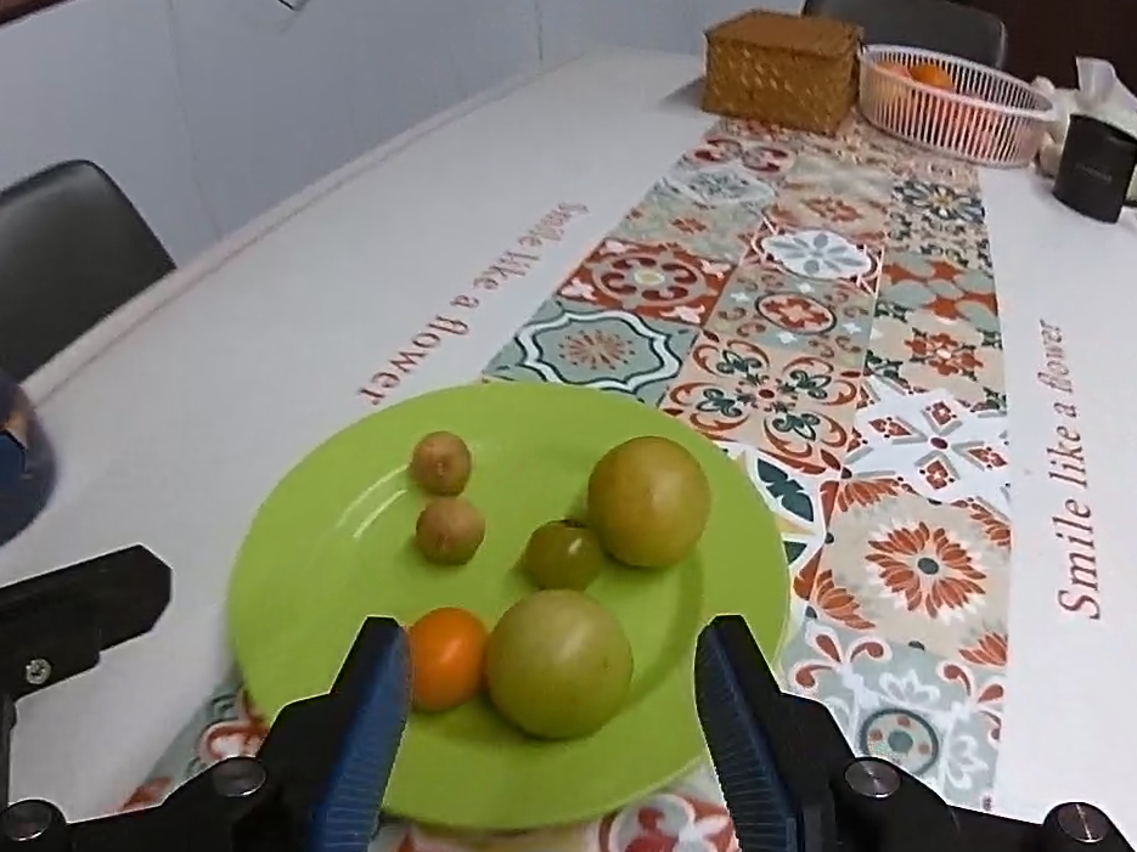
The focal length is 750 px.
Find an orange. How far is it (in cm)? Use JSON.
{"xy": [446, 658], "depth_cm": 23.9}
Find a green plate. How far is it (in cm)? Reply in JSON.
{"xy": [325, 569], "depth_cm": 29.6}
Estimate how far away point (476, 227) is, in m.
0.551
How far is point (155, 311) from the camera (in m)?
0.482
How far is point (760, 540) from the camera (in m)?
0.289
